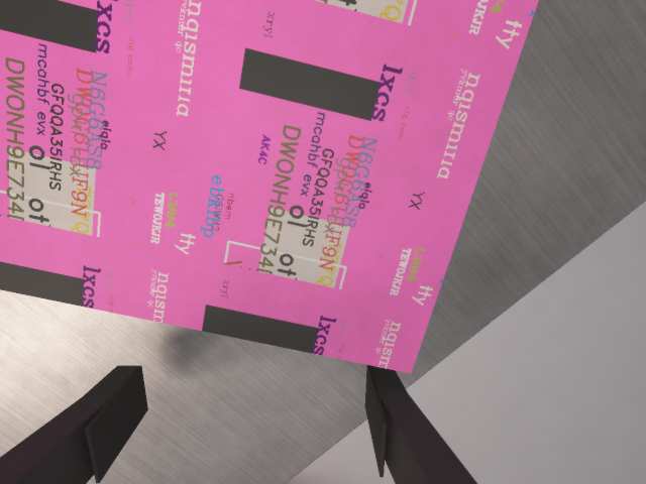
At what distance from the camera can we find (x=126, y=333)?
0.14 meters

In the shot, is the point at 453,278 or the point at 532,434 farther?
the point at 532,434

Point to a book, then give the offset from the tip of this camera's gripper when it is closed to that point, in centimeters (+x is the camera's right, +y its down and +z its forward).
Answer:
[249,160], offset (0.6, -8.7, -3.9)

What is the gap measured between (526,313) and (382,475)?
3.462ft

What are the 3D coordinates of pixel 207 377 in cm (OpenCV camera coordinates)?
(-5.4, 6.4, 15.1)

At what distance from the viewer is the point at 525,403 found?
104.8 cm

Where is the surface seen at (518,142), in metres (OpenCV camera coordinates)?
(0.076, -0.039, 0.125)

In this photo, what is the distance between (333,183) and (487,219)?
0.07m

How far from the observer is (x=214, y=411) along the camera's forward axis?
0.510 ft

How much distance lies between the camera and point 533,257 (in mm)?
136

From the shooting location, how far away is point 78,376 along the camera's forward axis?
0.495 feet

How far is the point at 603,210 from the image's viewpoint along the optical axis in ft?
0.43

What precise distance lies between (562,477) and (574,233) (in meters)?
1.48

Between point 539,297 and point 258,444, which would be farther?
point 539,297

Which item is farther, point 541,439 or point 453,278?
point 541,439

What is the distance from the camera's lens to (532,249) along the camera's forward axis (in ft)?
0.45

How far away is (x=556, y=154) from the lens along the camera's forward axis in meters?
0.13

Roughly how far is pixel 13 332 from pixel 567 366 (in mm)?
1311
